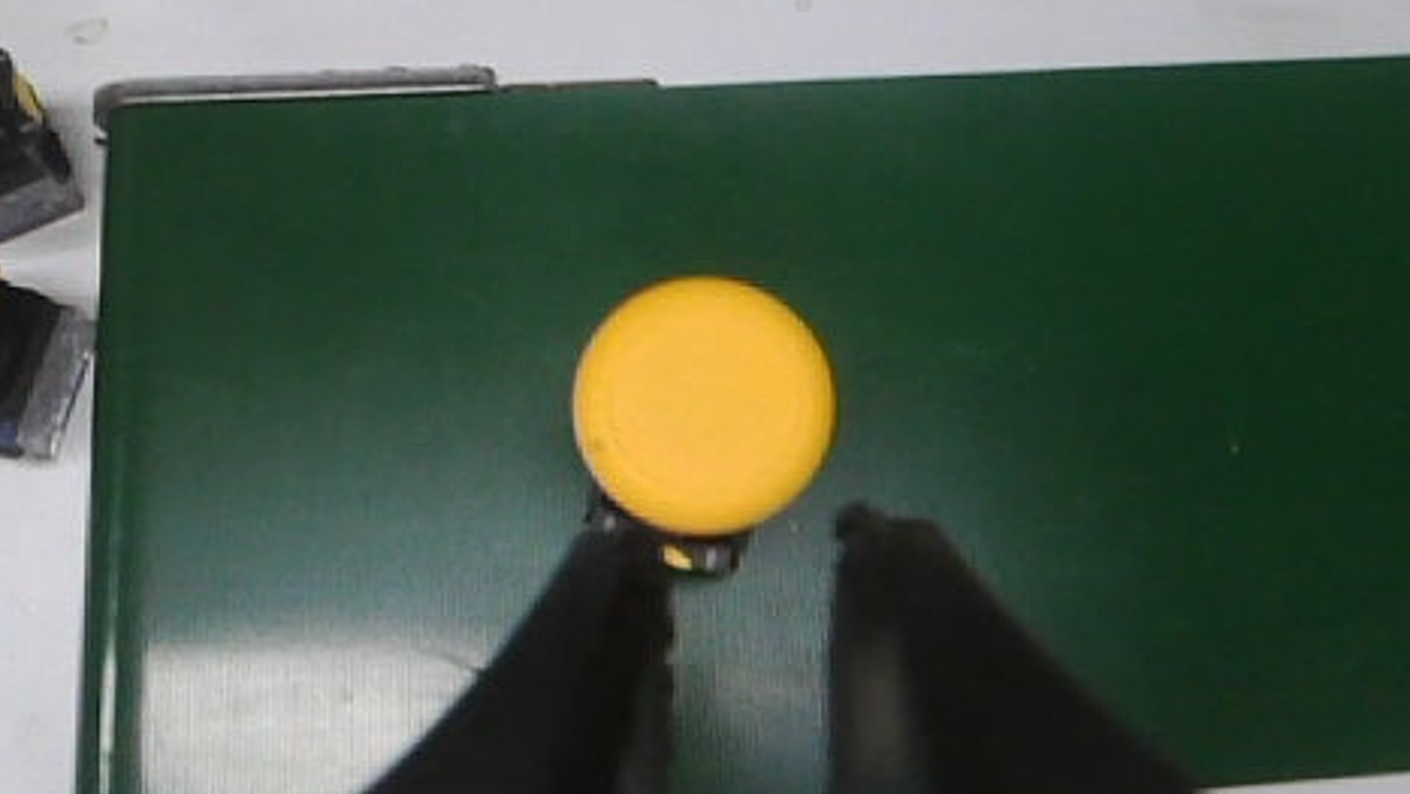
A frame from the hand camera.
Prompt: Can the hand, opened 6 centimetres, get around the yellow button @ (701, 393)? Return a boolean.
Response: true

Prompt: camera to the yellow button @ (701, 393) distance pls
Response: 23.9 centimetres

